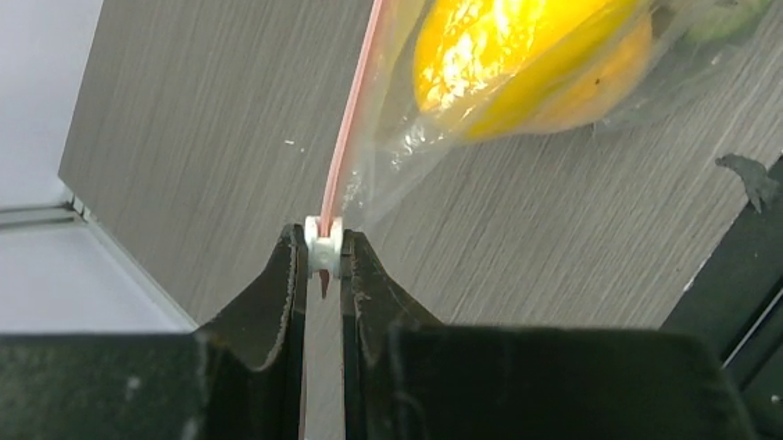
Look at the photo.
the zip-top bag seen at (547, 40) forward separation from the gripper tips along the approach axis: 0.041 metres
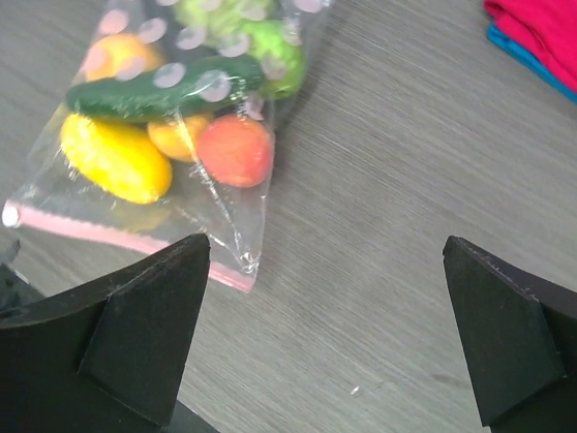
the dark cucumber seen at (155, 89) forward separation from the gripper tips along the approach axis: 0.187 metres
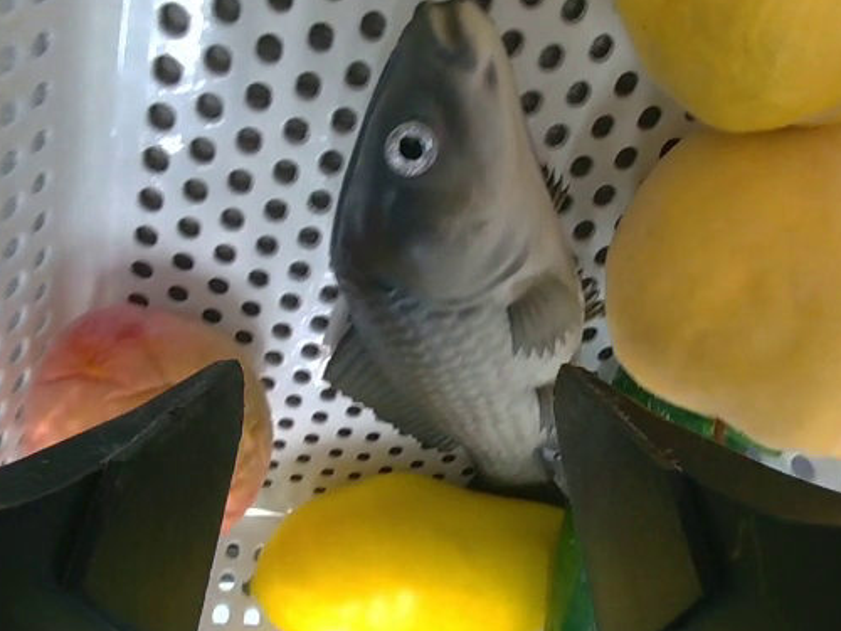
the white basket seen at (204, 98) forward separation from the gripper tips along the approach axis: 0.057 metres
